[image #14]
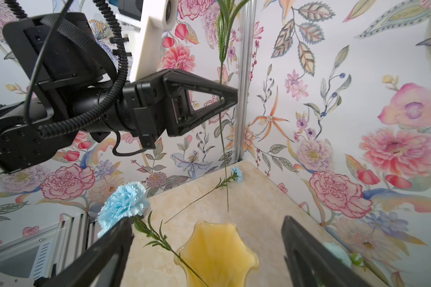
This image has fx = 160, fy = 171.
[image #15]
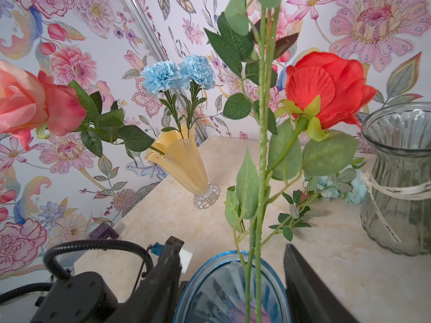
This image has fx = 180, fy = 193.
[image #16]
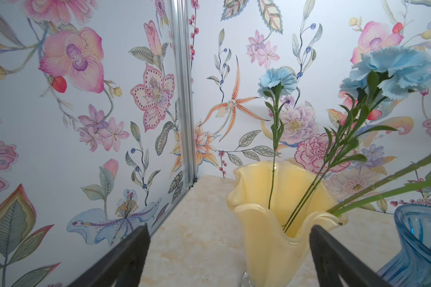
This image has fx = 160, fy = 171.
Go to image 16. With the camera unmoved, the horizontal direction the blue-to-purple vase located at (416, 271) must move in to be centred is left.
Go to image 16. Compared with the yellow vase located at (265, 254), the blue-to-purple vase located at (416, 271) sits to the right in the photo.
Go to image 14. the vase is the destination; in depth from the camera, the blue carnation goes farther
